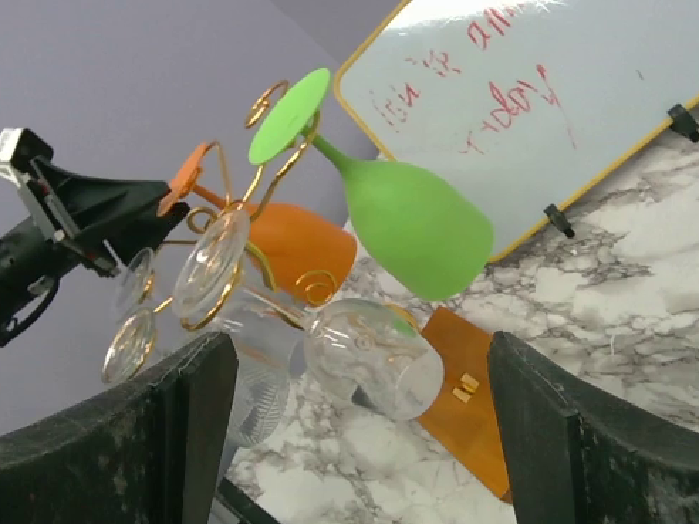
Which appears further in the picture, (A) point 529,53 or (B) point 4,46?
(B) point 4,46

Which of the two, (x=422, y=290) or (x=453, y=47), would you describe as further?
(x=453, y=47)

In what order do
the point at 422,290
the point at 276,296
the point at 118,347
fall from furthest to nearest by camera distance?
the point at 422,290 → the point at 118,347 → the point at 276,296

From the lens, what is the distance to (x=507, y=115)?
581 millimetres

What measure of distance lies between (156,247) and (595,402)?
461 mm

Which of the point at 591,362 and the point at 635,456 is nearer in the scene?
the point at 635,456

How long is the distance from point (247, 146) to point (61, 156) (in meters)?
0.271

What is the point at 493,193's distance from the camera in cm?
60.3

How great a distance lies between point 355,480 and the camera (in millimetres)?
640

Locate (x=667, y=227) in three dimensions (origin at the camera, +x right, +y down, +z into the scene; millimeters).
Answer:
(297, -32, 503)

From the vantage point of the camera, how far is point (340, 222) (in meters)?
1.009

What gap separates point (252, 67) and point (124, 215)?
54.6 centimetres

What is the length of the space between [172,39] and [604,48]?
24.33 inches

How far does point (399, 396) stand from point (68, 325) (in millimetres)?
577

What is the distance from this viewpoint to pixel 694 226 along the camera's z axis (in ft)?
1.586

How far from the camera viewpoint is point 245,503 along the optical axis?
2.550 feet

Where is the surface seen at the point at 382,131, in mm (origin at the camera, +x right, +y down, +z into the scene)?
(38, -147, 631)

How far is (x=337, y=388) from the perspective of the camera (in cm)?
36.6

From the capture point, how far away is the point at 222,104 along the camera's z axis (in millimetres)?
896

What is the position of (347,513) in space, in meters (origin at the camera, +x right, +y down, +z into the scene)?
(-0.002, 0.285, 0.624)

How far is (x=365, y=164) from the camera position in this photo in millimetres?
372

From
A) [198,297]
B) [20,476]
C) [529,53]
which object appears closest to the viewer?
[20,476]

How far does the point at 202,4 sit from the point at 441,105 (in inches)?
19.10
